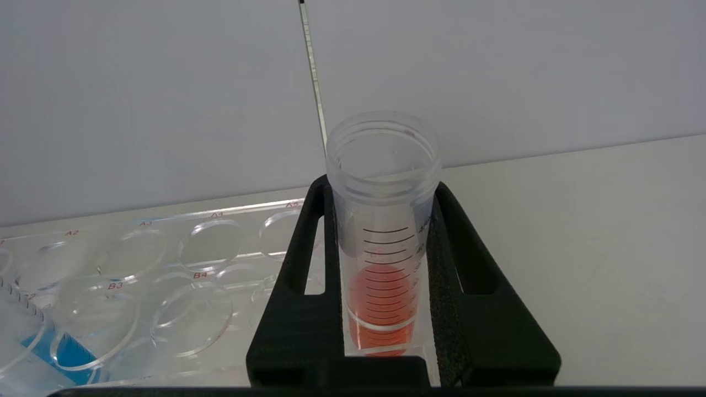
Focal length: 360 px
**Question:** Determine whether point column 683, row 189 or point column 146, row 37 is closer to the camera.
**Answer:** point column 146, row 37

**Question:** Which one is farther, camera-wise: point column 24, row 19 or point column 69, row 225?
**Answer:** point column 69, row 225

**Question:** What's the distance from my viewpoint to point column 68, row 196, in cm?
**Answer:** ~29.3 centimeters

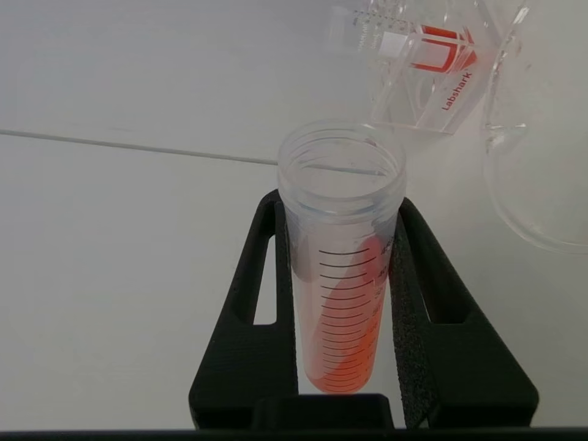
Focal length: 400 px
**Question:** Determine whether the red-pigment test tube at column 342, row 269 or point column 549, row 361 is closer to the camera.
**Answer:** the red-pigment test tube at column 342, row 269

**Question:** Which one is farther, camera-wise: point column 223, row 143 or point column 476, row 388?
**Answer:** point column 223, row 143

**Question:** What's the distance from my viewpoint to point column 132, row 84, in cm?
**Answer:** ~40.2 centimeters

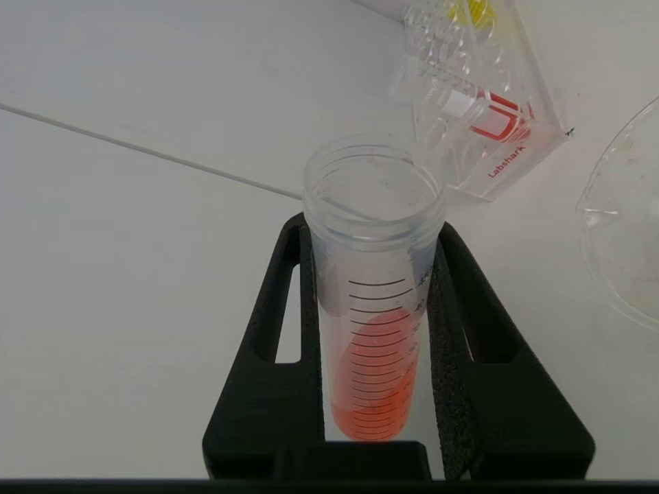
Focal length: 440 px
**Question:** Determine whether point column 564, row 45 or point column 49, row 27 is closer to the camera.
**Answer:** point column 564, row 45

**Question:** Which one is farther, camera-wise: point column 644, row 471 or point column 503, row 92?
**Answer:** point column 503, row 92

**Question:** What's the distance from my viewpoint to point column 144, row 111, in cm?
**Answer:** ~37.9 centimeters

